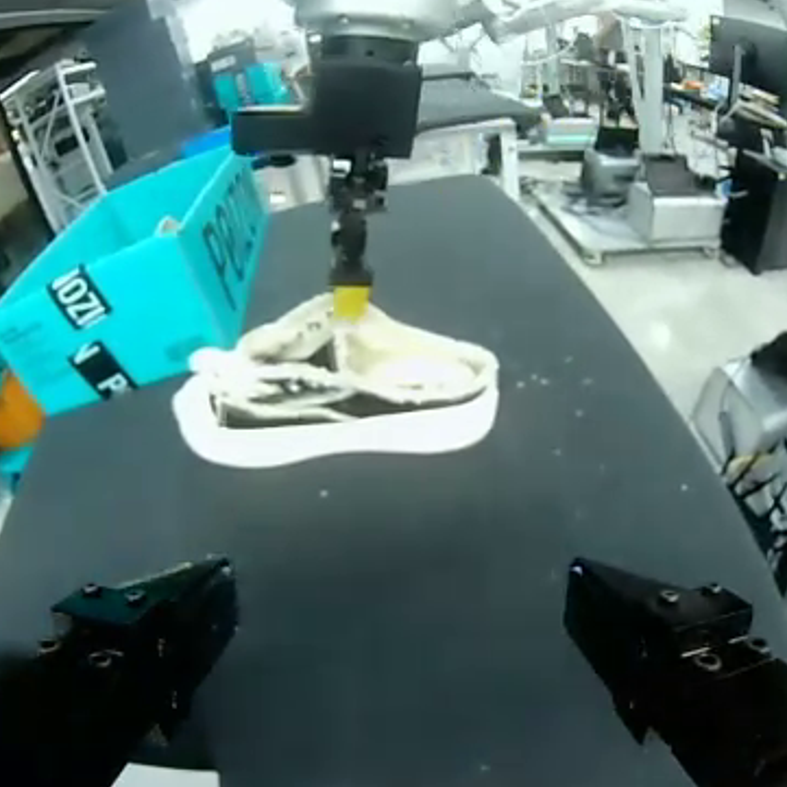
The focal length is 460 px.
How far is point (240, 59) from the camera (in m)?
1.370
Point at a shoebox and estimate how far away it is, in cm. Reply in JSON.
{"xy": [140, 284], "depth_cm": 38.2}
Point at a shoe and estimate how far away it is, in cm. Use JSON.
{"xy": [315, 384], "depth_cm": 28.9}
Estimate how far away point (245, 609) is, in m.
0.279
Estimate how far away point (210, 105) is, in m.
1.437
